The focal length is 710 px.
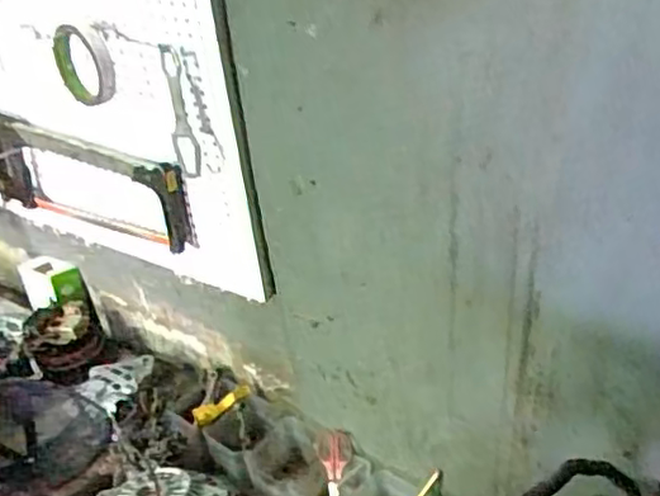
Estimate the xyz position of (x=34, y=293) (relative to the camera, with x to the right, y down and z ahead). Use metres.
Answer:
(-0.527, 0.087, 1.370)

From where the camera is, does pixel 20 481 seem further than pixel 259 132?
Yes

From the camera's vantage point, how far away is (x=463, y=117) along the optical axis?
0.664 metres

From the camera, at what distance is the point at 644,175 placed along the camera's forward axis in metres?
0.578

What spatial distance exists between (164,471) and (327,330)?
323 mm

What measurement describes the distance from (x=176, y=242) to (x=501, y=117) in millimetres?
533

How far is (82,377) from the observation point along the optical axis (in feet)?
3.971

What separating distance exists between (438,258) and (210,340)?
560mm

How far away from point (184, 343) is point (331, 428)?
32.6 centimetres

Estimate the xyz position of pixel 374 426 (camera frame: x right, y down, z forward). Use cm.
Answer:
(6.4, 24.9, 97.9)

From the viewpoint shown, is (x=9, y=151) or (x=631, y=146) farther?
(x=9, y=151)

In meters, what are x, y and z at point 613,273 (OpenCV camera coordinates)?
(0.266, 0.024, 0.638)

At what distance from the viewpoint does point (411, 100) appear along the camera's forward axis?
69.4 centimetres

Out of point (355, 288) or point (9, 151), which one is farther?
point (9, 151)

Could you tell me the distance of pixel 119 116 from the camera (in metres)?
0.969

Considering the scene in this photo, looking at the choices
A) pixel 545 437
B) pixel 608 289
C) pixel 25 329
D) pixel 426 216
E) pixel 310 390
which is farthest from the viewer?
pixel 25 329

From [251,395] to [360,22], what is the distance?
68.5 cm

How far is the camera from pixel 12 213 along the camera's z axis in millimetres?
1343

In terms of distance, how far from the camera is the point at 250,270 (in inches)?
38.47

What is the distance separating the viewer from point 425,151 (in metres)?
0.701

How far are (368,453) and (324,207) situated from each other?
398 millimetres

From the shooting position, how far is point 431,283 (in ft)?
2.560

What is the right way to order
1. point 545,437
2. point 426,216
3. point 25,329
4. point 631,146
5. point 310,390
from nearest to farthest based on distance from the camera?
point 631,146
point 426,216
point 545,437
point 310,390
point 25,329
